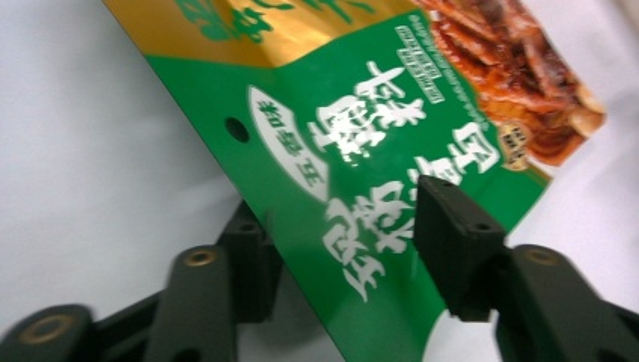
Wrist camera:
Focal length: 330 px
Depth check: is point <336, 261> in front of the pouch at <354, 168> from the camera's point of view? Yes
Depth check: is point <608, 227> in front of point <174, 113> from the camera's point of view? No
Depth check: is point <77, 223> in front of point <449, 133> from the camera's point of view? Yes
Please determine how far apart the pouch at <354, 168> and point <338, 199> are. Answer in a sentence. A straight line from the pouch at <354, 168> to point <338, 199> would be 1 in long.
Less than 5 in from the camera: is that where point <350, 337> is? Yes
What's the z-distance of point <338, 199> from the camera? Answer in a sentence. The estimated depth of point <338, 199> from the camera is 4 in.
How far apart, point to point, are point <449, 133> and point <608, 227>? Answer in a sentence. Point <449, 133> and point <608, 227> sit about 5 in from each other.
